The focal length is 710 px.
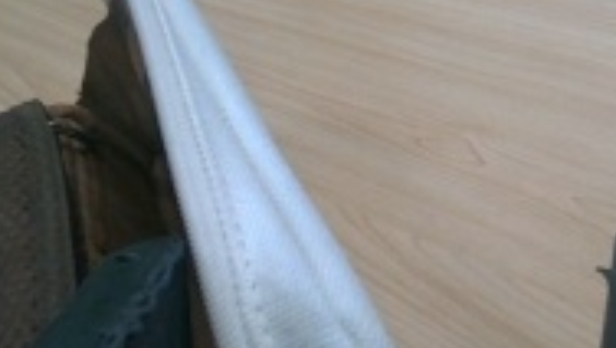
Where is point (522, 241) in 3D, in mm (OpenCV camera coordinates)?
(76, 24, 247)

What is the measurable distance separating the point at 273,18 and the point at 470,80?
121 mm

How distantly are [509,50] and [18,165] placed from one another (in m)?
0.228

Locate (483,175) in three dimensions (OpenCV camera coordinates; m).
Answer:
(0.068, 0.001, 0.276)

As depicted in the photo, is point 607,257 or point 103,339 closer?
point 103,339

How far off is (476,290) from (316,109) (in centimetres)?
12.4

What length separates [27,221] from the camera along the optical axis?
20.5cm

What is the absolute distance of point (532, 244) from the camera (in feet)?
0.802

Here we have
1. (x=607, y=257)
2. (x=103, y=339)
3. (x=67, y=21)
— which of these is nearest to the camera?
(x=103, y=339)

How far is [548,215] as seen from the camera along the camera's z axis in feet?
0.836

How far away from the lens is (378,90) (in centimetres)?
32.9

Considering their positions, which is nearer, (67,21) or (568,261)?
(568,261)

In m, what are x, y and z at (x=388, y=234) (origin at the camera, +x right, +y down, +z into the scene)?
(0.029, 0.022, 0.256)

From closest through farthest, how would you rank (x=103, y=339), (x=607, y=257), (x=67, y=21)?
1. (x=103, y=339)
2. (x=607, y=257)
3. (x=67, y=21)

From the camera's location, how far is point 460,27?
0.365 m

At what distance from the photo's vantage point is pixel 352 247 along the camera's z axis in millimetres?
253

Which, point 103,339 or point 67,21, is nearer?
point 103,339

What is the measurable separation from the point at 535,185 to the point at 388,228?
60mm

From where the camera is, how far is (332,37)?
0.371 metres

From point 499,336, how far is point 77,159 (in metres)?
0.144

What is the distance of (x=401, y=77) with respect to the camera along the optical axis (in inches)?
13.19

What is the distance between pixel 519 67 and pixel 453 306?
14.9 cm

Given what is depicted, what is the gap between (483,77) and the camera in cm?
32.9
